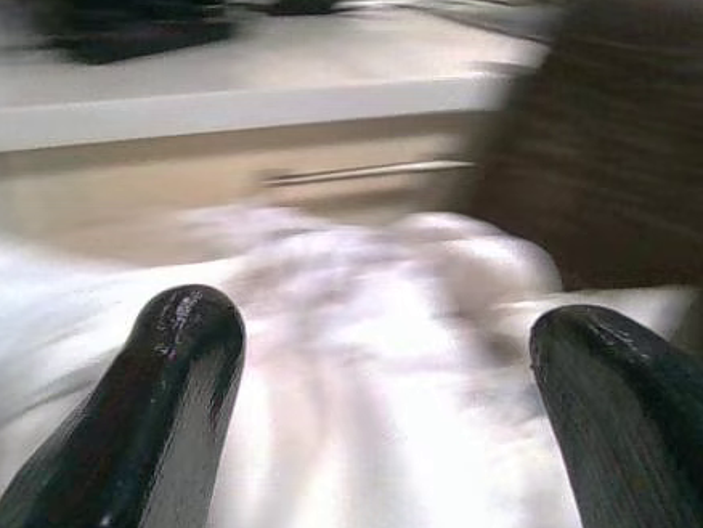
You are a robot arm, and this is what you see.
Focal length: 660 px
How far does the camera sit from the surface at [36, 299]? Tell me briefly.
The surface at [36, 299] sits about 27.2 centimetres away.
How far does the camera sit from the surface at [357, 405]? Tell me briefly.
The surface at [357, 405] sits about 26.0 centimetres away.
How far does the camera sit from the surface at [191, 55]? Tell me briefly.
The surface at [191, 55] sits about 74.1 centimetres away.
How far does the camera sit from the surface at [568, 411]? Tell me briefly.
The surface at [568, 411] sits about 9.5 centimetres away.
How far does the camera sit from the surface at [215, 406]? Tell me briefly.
The surface at [215, 406] sits about 9.0 centimetres away.
